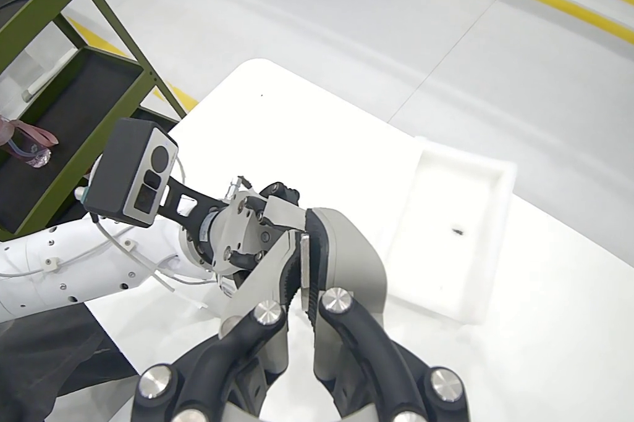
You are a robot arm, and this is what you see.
The estimated width of the shallow white tray near column 484, row 187 is 15.3 cm.
The key near column 306, row 265 lies at roughly 11.6 cm from the camera.
Between the green cart near column 50, row 132 and the shallow white tray near column 484, row 187, the one that lies farther from the camera is the green cart.
The scene depth at the white table near column 576, row 318 is 39.1 cm.
